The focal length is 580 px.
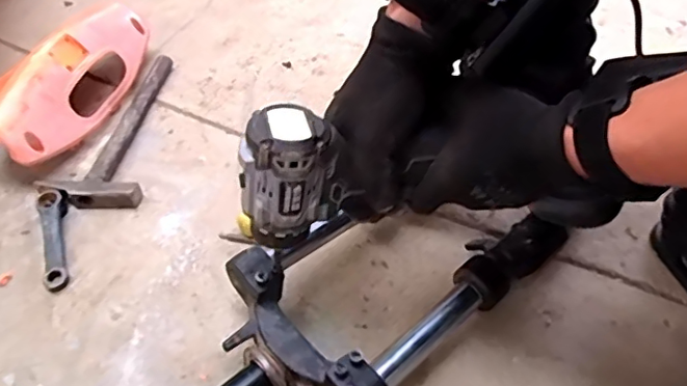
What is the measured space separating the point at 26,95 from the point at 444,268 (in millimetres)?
506

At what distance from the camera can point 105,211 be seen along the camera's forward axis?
2.103ft

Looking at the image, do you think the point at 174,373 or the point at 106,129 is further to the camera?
the point at 106,129

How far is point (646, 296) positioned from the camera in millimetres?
533

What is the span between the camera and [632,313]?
52.1cm

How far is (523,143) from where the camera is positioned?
351 millimetres

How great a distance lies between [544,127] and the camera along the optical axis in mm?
338

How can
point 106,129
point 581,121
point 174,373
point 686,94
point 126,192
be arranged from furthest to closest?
1. point 106,129
2. point 126,192
3. point 174,373
4. point 581,121
5. point 686,94

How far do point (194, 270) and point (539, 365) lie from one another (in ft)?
1.085

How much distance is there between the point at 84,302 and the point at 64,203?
13.5 cm

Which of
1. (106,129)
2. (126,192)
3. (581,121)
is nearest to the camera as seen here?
(581,121)

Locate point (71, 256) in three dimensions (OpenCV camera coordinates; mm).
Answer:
(-282, 66, 600)

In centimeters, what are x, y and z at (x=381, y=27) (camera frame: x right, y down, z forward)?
(2.5, -11.0, 38.4)

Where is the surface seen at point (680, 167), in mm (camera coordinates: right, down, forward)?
(158, -12, 274)

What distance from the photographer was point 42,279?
0.579 metres

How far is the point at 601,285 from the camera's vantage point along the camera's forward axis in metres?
0.541

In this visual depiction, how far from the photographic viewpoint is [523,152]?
13.80 inches

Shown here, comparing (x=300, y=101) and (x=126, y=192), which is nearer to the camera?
(x=126, y=192)

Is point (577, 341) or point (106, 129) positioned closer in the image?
point (577, 341)

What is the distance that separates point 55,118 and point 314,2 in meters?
0.451

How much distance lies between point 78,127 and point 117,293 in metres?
0.248

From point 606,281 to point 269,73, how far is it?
1.641 ft

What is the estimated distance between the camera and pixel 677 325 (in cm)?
51.0
